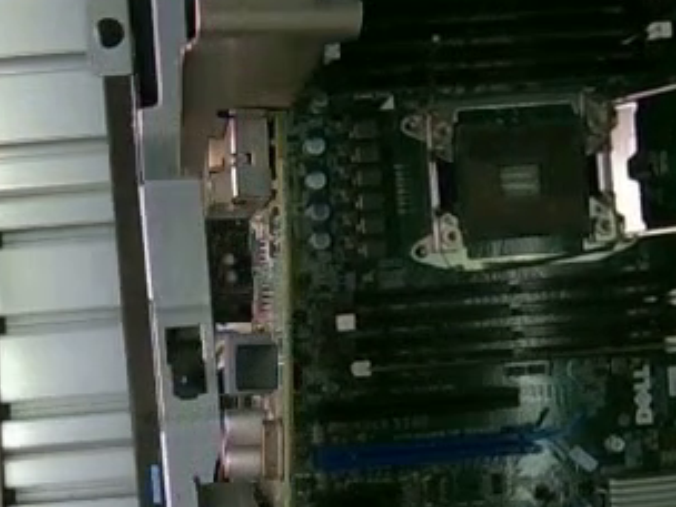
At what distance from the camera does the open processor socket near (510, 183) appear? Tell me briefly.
Around 0.410 m.
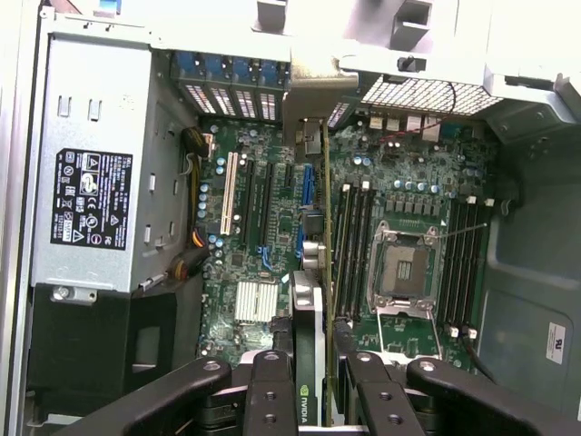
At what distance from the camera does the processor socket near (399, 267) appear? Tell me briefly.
Around 0.390 m.
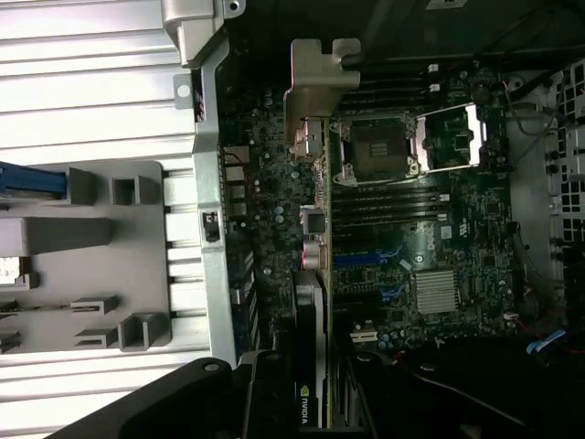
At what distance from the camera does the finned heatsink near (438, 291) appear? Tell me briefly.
Around 0.387 m.
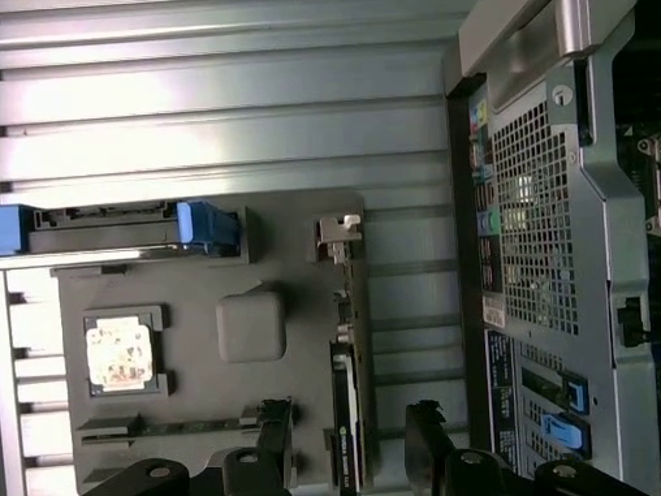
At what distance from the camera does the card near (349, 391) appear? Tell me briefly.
Around 0.287 m.
